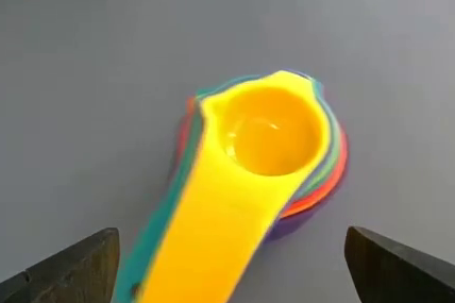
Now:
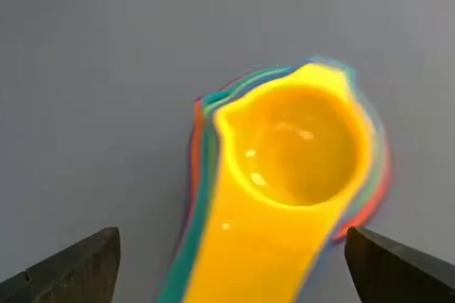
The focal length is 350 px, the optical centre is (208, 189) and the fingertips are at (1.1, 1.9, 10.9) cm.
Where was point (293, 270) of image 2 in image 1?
[258, 226]
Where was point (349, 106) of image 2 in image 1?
[311, 104]
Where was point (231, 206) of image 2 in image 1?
[209, 171]
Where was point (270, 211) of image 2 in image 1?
[241, 177]
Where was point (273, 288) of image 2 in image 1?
[240, 239]
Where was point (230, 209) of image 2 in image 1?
[208, 173]
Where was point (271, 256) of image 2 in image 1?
[240, 213]
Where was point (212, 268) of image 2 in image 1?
[186, 221]
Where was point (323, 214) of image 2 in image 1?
[286, 182]
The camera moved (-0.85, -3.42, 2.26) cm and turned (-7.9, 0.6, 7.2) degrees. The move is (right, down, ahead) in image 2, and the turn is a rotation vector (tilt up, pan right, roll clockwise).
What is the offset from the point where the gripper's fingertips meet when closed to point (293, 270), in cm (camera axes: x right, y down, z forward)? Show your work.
Same point in image 1: (258, 226)
Lens distortion: small
Corrected for the turn = (258, 226) rotated by (7.9, -0.6, -7.2) degrees = (255, 171)
Shift in y = 171 - 270 = -99 px
Pixels from centre = 171 - 189 = -18 px
Depth = (focal length · move down - pixels from centre · move ahead) / shift = (350 · (-3.42) - (-18) · 2.26) / (-99) = (-1197 - (-40.68)) / (-99) = -1156.32 / (-99) = 11.7 cm
Right of the camera = (x - centre x) · depth / focal length = (293 - 208) · 11.7 / 350 = 2.8 cm
Down from the camera = (y - centre y) · depth / focal length = (270 - 189) · 11.7 / 350 = 2.7 cm
Offset = (right, down, depth) - fingertips = (2.8, 2.7, 11.7) - (1.1, 1.9, 10.9) = (1.7, 0.8, 0.8) cm
Between the fingers? maybe
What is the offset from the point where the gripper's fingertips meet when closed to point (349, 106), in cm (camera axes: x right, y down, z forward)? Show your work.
Same point in image 1: (311, 104)
Lens distortion: small
Corrected for the turn = (311, 104) rotated by (7.9, -0.6, -7.2) degrees = (297, 38)
Shift in y = 38 - 106 = -68 px
Pixels from centre = 38 - 189 = -151 px
Depth = (focal length · move down - pixels from centre · move ahead) / shift = (350 · (-3.42) - (-151) · 2.26) / (-68) = (-1197 - (-341.26)) / (-68) = -855.74 / (-68) = 12.6 cm
Right of the camera = (x - centre x) · depth / focal length = (349 - 208) · 12.6 / 350 = 5.1 cm
Down from the camera = (y - centre y) · depth / focal length = (106 - 189) · 12.6 / 350 = -3.0 cm
Offset = (right, down, depth) - fingertips = (5.1, -3.0, 12.6) - (1.1, 1.9, 10.9) = (4.0, -4.9, 1.7) cm
Between the fingers? no
